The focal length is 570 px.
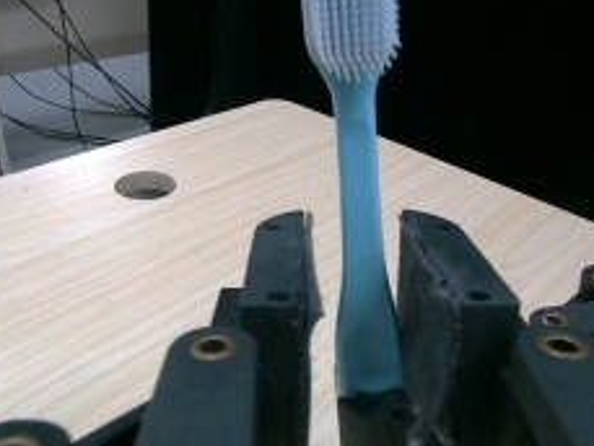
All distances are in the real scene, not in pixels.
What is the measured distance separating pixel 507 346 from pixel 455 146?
1080mm

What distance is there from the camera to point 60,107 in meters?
2.06

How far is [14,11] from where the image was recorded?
4.846 feet

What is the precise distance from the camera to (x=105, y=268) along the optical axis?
14.50 inches

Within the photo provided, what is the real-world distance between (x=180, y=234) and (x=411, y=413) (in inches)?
12.98

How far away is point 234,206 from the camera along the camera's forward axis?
450 millimetres

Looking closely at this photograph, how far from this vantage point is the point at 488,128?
1.03 metres

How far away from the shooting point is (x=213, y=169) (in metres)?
0.50

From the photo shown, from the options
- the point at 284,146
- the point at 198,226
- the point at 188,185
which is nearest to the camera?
the point at 198,226

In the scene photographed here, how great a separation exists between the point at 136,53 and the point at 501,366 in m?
1.91

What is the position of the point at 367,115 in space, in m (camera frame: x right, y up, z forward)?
(0.011, 0.017, 0.091)

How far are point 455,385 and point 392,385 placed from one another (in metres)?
0.01

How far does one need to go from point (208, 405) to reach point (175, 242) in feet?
1.14

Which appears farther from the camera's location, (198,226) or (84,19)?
(84,19)

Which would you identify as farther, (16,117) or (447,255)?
(16,117)

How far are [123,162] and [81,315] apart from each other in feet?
0.66

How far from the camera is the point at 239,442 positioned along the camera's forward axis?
55 millimetres

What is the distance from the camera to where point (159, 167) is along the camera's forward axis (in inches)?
19.46

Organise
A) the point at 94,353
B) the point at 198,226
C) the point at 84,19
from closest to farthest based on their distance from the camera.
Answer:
the point at 94,353, the point at 198,226, the point at 84,19

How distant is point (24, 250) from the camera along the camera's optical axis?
0.38 meters

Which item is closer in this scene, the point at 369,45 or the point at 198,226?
the point at 369,45

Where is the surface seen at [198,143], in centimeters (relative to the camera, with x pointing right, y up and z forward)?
(-9.4, 7.6, 54.1)

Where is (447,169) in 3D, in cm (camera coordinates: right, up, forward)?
(14.3, 5.1, 53.2)
